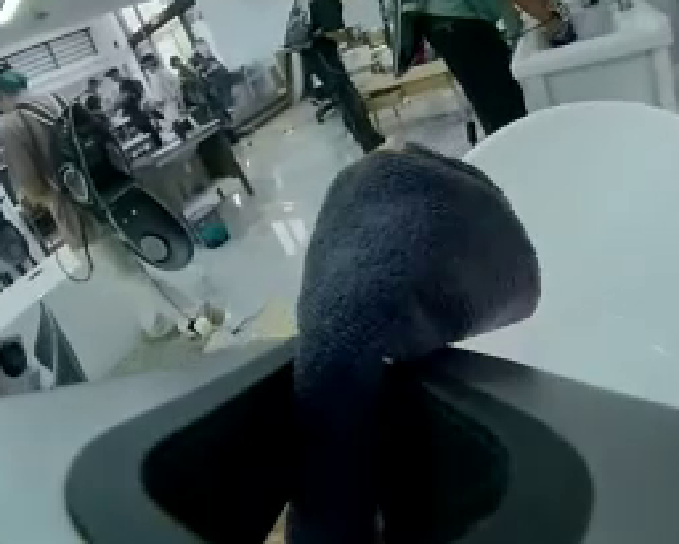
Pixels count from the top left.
Query: What is the distance between the camera and the dark blue cloth at (401,242) in inches? Roughly is fine. Answer in JSON.
Result: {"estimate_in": 4}
Query: distance camera the spot at (648,168)
[inches] Roughly is fine. Answer in JSON.
Result: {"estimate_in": 32}
Query: Please determine how far apart the dark blue cloth at (401,242) and the spot at (648,168) are. [inches] Roughly is fine. Answer in JSON.
Result: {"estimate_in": 42}
Query: Along the optical axis, what's the offset from the spot at (420,176) to the spot at (200,144) in inches? Roughly is fine. Answer in JSON.
Result: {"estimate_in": 118}
Query: please estimate depth for the spot at (332,72)
[inches] Roughly is fine. Answer in JSON.
Result: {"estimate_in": 103}
Query: Does the spot at (566,181) fall at a range of less than 70 inches from the camera? Answer in JSON.
Result: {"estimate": true}
Query: Does the spot at (677,152) lie beyond 50 inches of the camera? Answer in JSON.
Result: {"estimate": false}
